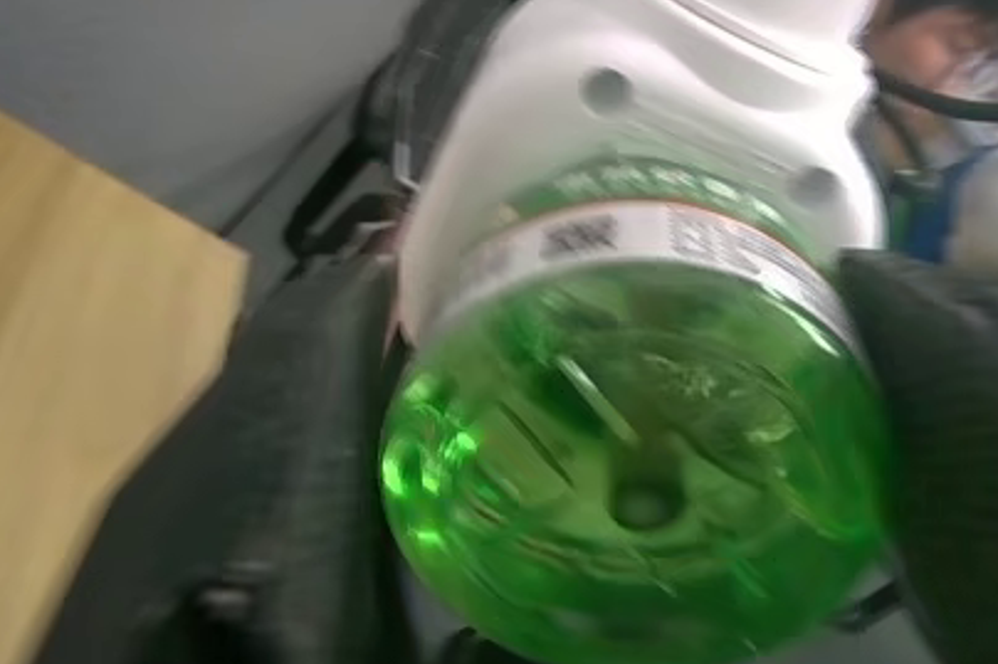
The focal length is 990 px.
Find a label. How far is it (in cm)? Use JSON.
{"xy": [596, 233], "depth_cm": 8.1}
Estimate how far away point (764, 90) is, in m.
0.10
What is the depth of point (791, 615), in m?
0.09
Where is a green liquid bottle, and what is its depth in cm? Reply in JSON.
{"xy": [633, 455], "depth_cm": 8.3}
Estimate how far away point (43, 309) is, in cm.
43.3
